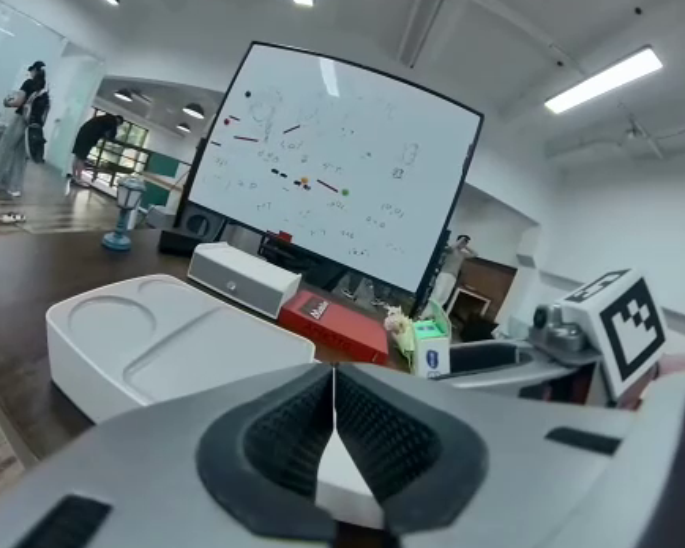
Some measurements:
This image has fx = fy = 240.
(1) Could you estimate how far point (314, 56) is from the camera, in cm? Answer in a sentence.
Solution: The range from the camera to point (314, 56) is 83.3 cm.
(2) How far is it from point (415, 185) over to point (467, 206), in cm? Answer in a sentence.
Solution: Measured point to point, point (415, 185) and point (467, 206) are 299.9 cm apart.
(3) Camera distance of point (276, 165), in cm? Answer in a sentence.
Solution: Point (276, 165) appears at a camera distance of 94.7 cm.
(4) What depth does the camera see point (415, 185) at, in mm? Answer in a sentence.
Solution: The camera is separated from point (415, 185) by 944 mm.
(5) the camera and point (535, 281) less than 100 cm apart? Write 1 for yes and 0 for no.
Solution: 0
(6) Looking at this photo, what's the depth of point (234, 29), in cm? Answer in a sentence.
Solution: Along the camera's viewing axis, point (234, 29) is 223.6 cm out.
